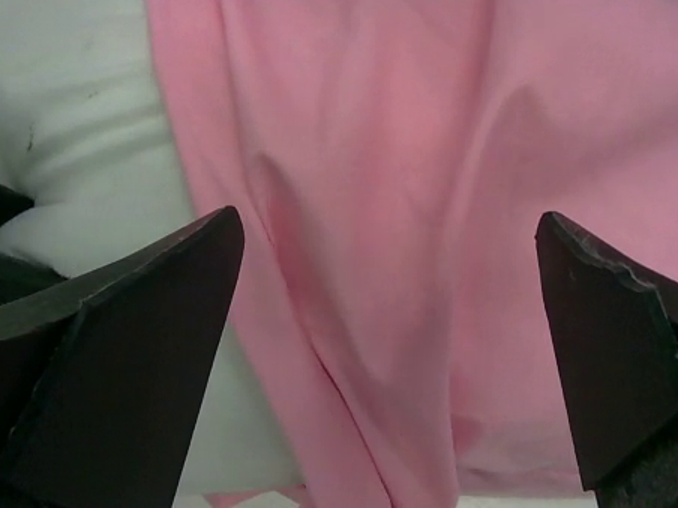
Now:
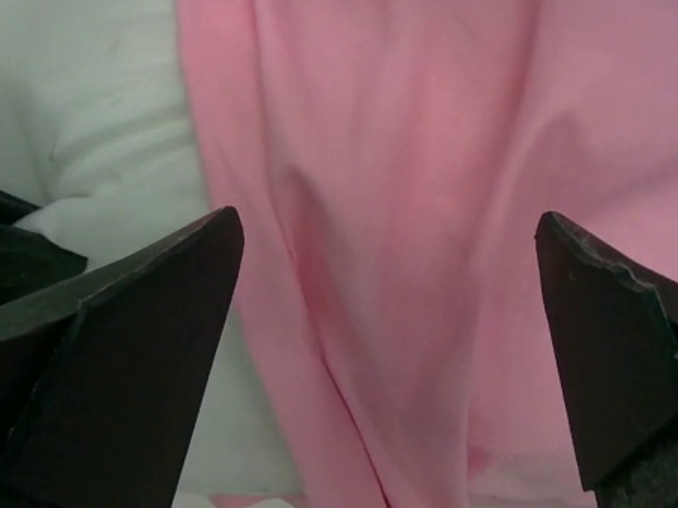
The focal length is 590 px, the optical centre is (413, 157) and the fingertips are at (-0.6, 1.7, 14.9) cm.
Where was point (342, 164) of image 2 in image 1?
[313, 153]
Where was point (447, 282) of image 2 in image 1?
[421, 260]
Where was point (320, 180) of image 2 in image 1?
[293, 171]
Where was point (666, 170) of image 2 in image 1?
[629, 140]
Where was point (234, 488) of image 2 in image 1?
[229, 484]
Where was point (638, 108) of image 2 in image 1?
[598, 82]
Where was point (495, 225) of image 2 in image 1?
[464, 200]
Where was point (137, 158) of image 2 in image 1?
[115, 153]
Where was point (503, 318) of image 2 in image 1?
[477, 293]
